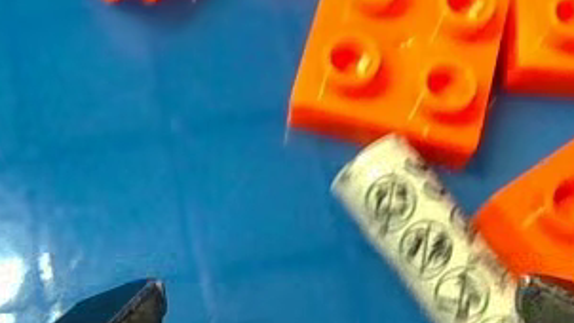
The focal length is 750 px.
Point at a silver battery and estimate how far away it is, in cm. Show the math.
Pixel: (441, 274)
Endpoints: (422, 309), (492, 257)
Apparent span = √((492 - 422)² + (309 - 257)²) = 87 px
True span ≈ 1.3 cm
Depth = focal length · true span / apparent span = 750 · 1.3 / 87 = 11.2 cm
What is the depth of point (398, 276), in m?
0.125
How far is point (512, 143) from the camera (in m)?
0.132
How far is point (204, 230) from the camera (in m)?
0.125
